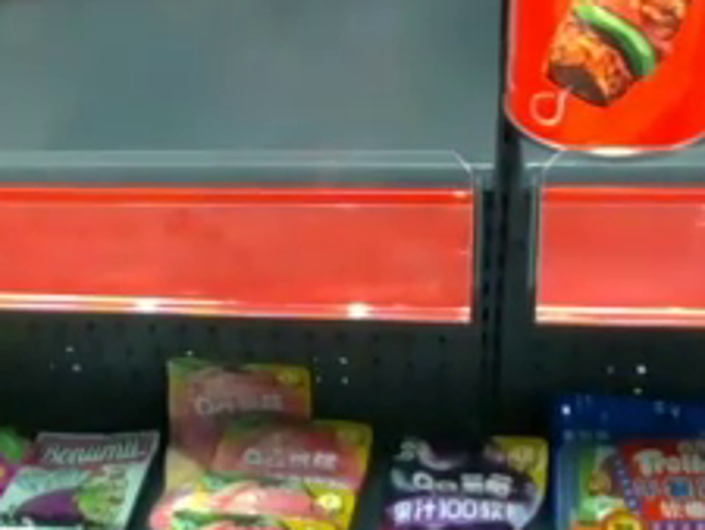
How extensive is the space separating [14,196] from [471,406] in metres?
0.495

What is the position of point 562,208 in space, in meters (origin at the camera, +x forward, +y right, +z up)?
(0.293, 0.059, 0.015)

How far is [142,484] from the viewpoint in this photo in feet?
2.403

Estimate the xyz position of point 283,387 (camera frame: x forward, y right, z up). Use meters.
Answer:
(0.764, -0.053, -0.094)

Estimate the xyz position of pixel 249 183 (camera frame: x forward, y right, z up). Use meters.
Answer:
(0.305, -0.031, 0.023)

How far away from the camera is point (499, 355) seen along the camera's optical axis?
0.729 meters

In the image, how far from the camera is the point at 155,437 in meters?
0.770

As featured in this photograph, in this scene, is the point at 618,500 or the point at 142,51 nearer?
the point at 142,51

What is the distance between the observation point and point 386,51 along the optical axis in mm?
366

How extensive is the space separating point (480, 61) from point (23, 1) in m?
0.209

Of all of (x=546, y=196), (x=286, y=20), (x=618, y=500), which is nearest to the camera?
(x=546, y=196)

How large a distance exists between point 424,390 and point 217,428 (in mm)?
160

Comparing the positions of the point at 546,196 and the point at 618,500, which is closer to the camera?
the point at 546,196

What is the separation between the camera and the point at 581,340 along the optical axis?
0.714 meters

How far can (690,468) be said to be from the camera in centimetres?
67.5

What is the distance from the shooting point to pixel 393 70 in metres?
0.351

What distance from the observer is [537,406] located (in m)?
0.752

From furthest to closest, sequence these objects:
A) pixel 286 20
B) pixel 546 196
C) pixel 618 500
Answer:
pixel 618 500 → pixel 286 20 → pixel 546 196

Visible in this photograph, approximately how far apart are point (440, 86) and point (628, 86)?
69 mm

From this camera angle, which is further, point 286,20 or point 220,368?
point 220,368

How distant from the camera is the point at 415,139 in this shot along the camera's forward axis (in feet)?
1.015

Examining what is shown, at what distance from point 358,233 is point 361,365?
0.456 meters

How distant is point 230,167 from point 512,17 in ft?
0.309
